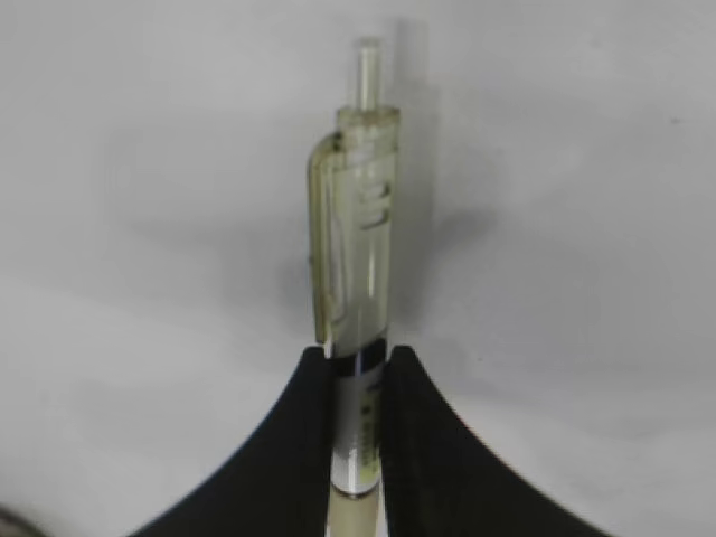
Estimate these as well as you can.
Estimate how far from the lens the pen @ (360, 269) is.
roughly 0.097 m

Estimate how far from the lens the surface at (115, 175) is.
roughly 0.128 m

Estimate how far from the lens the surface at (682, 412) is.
roughly 0.128 m

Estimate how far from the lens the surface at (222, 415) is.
roughly 0.160 m

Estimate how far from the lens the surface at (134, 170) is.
roughly 0.127 m

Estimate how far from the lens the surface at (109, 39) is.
roughly 0.113 m

